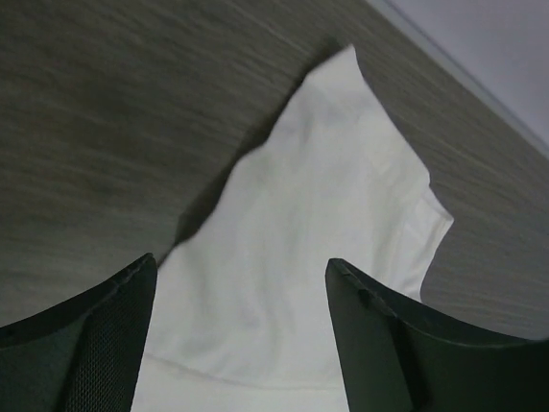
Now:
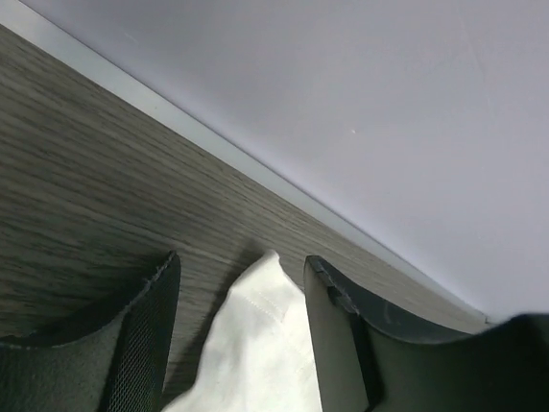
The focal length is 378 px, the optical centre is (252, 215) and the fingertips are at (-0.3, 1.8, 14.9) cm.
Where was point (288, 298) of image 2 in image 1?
[364, 103]
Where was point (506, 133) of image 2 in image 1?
out of view
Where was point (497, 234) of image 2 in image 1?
out of view
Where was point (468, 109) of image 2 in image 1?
out of view
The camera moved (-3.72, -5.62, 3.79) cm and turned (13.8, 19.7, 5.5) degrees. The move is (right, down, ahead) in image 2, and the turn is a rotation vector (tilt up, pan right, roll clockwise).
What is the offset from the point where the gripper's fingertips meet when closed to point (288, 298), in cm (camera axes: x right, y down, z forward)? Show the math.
Match in image 1: (364, 103)
Lens distortion: small
Without the rotation = (364, 103) rotated by (-13.8, -19.7, -5.5) degrees = (223, 197)
Shift in y = 197 − 298 = -101 px
Pixels from centre = 197 − 215 = -18 px
Depth = (focal length × move down − pixels from centre × move ahead) / shift = (378 × (-5.62) − (-18) × 3.79) / (-101) = (-2124.36 − (-68.22)) / (-101) = -2056.14 / (-101) = 20.4 cm
Right of the camera = (x − centre x) × depth / focal length = (288 − 252) × 20.4 / 378 = 1.9 cm
Down from the camera = (y − centre y) × depth / focal length = (298 − 215) × 20.4 / 378 = 4.5 cm
From the fingertips = (right, down, depth) − fingertips = (1.9, 4.5, 20.4) − (-0.3, 1.8, 14.9) = (2.2, 2.7, 5.5) cm
Between the fingers? no
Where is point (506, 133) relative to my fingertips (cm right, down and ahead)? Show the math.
Match in image 1: out of view, so can't triangulate
Depth ≈ 14.3 cm
Right of the camera = (x − centre x) × depth / focal length = (506 − 252) × 14.3 / 378 = 9.6 cm
Down from the camera = (y − centre y) × depth / focal length = (133 − 215) × 14.3 / 378 = -3.1 cm
From the fingertips = (right, down, depth) − fingertips = (9.6, -3.1, 14.3) − (-0.3, 1.8, 14.9) = (9.9, -4.9, -0.6) cm
Between the fingers? no
